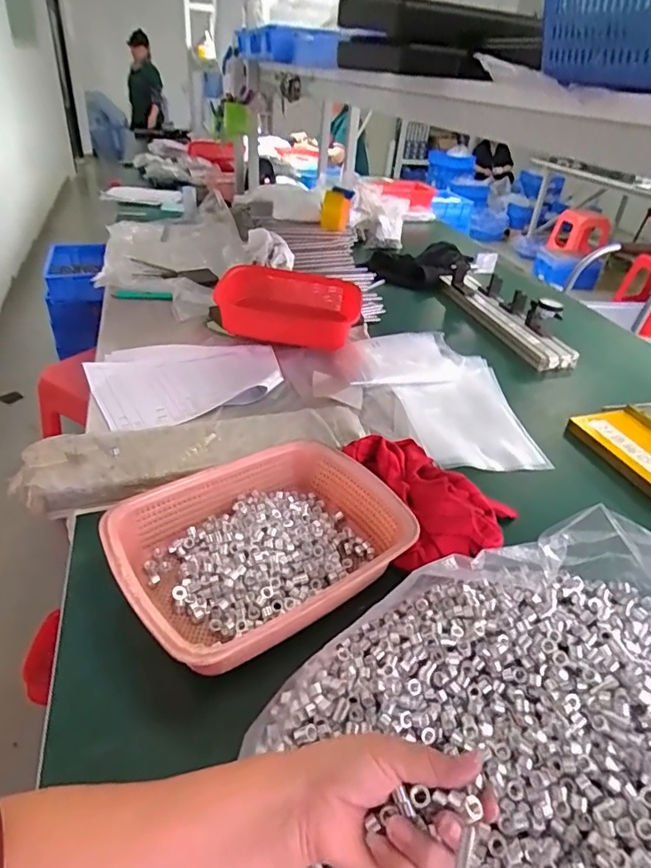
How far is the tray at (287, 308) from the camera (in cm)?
111.4
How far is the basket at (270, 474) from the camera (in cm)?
55.7
